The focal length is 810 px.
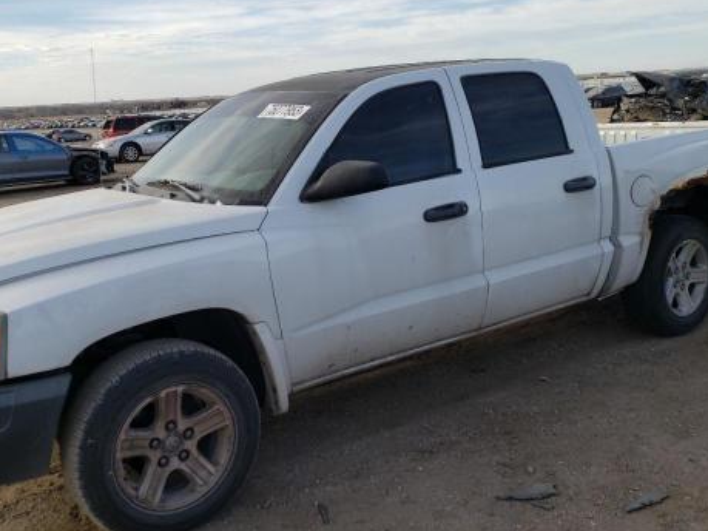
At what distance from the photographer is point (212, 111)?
15.8ft

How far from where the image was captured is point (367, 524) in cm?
344

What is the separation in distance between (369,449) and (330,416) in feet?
1.66

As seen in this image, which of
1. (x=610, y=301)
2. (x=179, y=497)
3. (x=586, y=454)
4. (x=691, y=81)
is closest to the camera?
(x=179, y=497)

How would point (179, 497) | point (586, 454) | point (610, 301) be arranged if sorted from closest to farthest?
point (179, 497) < point (586, 454) < point (610, 301)

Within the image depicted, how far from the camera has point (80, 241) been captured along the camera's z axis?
10.8ft

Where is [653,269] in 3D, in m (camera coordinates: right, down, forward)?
(1.92, 0.02, 5.32)

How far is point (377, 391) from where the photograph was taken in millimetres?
4904

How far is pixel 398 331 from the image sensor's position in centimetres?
403

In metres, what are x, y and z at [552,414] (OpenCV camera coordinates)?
(1.08, 0.81, 4.48)

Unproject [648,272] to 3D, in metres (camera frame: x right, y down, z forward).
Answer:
(1.90, 0.04, 5.35)

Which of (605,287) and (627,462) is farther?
(605,287)

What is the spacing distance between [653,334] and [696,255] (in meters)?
0.61

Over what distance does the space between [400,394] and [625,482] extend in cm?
148

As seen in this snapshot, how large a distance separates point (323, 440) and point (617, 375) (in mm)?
1916

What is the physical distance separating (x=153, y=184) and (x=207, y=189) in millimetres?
485

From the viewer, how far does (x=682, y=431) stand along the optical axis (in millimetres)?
4220

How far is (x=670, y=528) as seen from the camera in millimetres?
3351

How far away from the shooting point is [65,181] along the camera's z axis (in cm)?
2016

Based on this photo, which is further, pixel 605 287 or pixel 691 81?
pixel 691 81

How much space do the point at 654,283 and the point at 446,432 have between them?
1957 mm

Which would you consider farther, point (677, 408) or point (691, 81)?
point (691, 81)

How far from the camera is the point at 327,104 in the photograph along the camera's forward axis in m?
3.99
